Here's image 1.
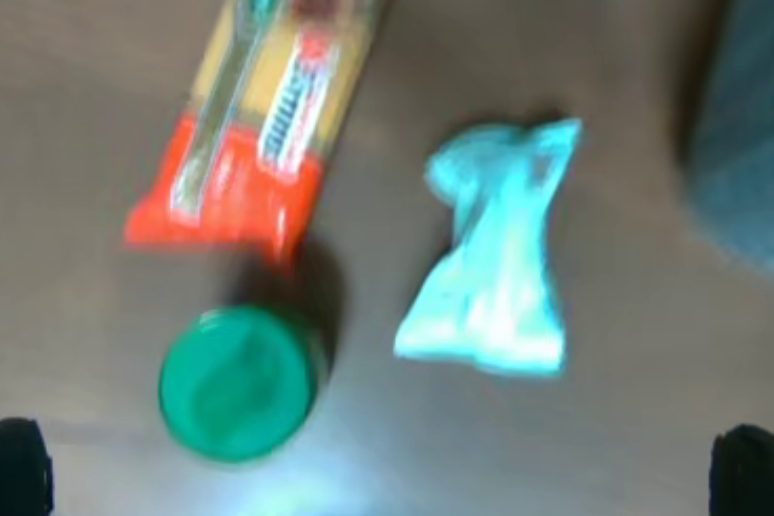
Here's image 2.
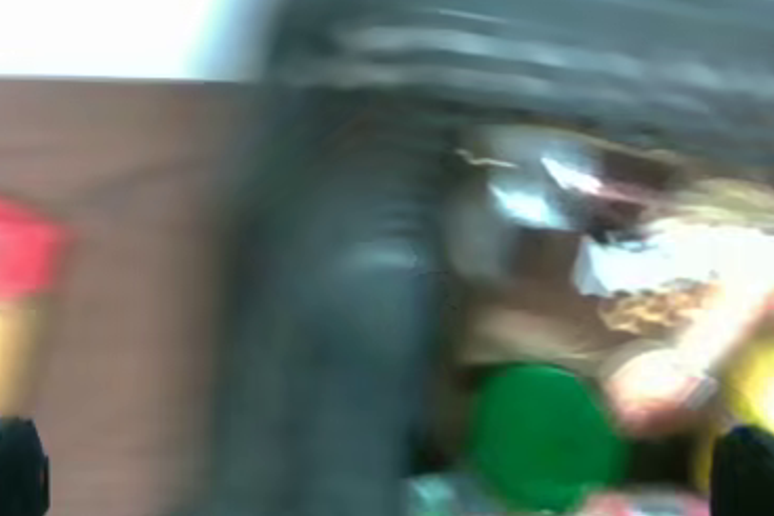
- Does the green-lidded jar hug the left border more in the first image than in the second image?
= yes
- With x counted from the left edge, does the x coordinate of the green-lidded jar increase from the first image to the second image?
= yes
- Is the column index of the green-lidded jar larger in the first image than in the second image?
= no
